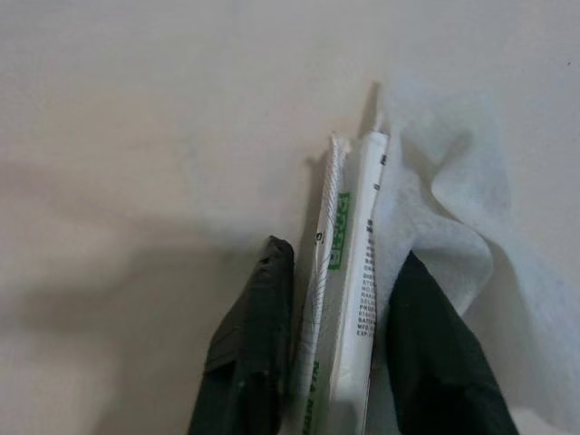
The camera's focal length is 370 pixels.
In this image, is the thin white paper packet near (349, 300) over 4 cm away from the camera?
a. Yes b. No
a
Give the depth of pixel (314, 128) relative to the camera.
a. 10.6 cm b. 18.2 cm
a
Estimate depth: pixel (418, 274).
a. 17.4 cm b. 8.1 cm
b
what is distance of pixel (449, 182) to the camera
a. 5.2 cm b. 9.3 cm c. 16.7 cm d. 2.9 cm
b
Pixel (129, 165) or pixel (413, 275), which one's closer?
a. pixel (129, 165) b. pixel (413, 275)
b
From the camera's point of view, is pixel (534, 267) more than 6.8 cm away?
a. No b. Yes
b
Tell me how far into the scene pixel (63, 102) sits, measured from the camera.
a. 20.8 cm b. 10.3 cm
b
